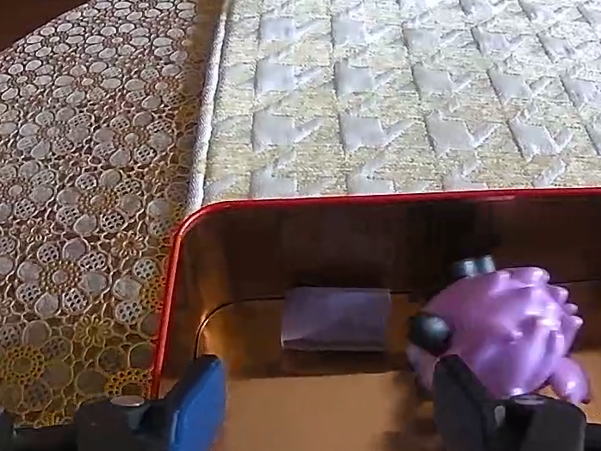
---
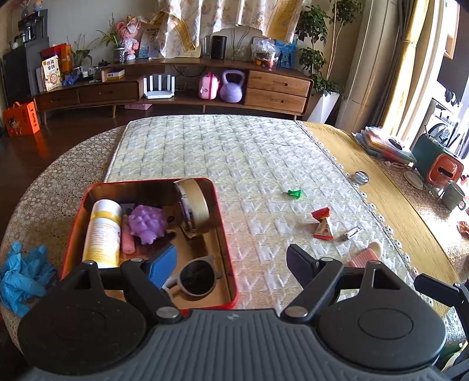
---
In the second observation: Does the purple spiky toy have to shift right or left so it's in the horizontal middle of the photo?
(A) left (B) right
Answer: (B)
